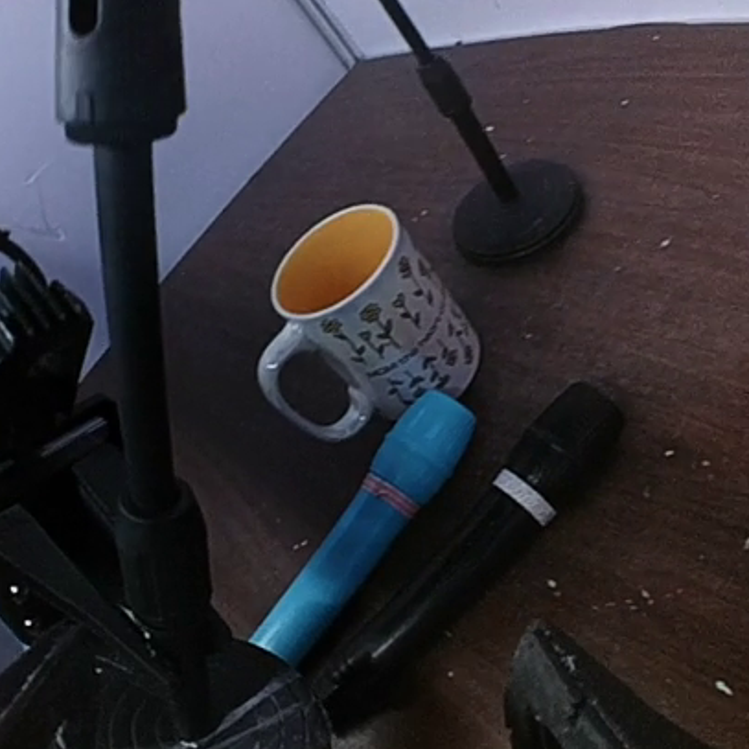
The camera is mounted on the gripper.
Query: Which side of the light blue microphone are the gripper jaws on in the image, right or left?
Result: Left.
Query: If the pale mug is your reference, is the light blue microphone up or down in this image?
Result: Down.
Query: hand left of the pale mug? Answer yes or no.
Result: Yes.
